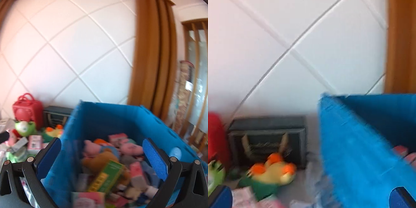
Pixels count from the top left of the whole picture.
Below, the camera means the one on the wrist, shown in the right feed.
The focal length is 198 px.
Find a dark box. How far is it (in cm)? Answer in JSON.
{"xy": [269, 139], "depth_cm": 62.1}
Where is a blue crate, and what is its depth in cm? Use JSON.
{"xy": [361, 171], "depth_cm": 32.5}
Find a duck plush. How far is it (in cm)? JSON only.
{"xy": [272, 174], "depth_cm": 55.8}
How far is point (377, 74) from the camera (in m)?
0.836
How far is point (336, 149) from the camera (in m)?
0.445
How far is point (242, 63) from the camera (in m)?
0.642
